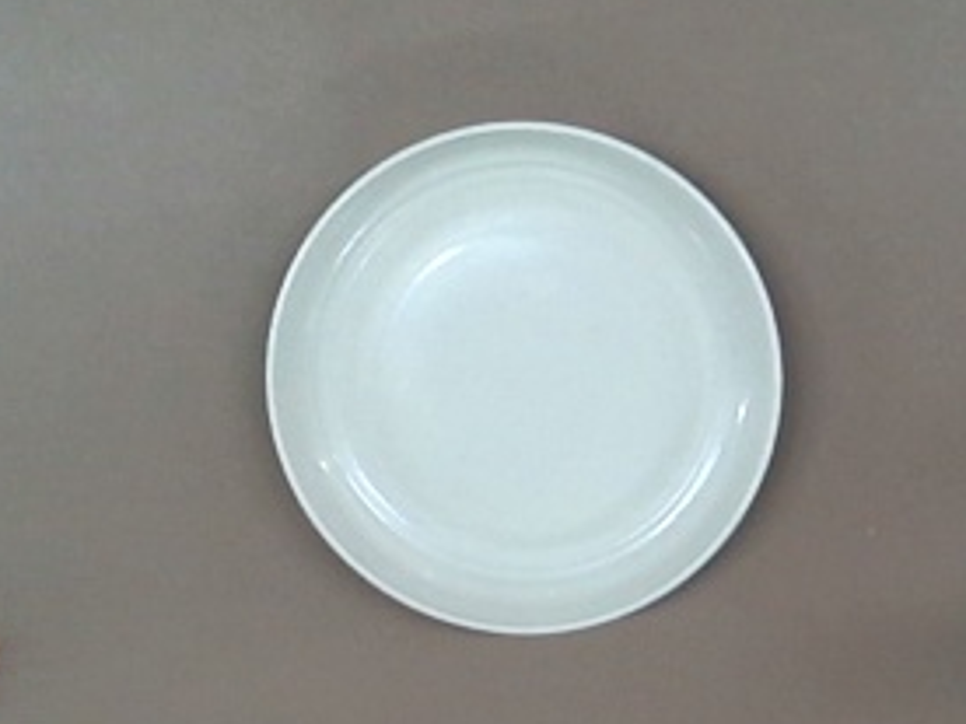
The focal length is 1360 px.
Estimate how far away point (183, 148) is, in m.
0.526
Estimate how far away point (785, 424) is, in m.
0.544
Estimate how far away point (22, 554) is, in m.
0.568
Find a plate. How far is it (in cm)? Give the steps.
Location: (526, 337)
Edge pixels: (267, 377), (778, 377)
Size in pixels = 778 - 267 = 511 px
Real size ≈ 19.7 cm
Depth = focal length × real size / size in pixels = 1360 × 19.7 / 511 = 52.4 cm
